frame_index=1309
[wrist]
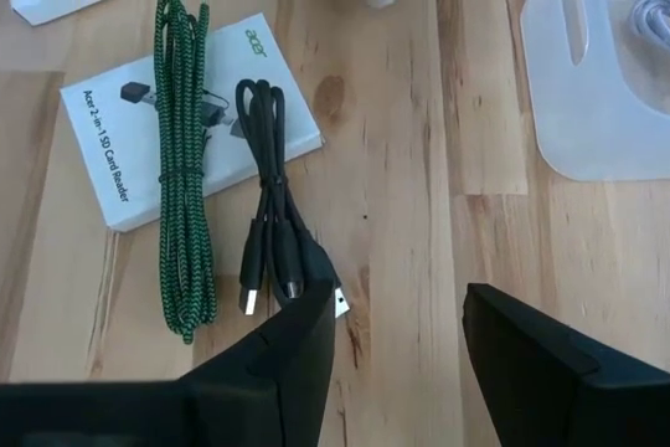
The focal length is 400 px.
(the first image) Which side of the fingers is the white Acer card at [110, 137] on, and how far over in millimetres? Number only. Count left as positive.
143
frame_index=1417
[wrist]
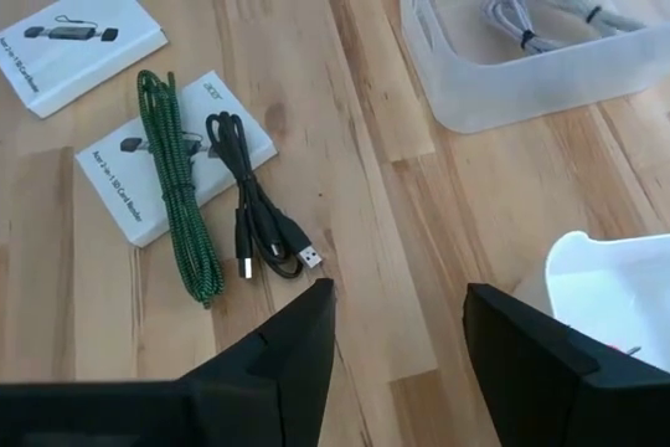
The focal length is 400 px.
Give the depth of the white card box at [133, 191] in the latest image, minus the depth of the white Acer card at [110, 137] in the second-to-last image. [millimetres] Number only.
65
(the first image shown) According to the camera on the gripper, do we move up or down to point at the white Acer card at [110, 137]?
up
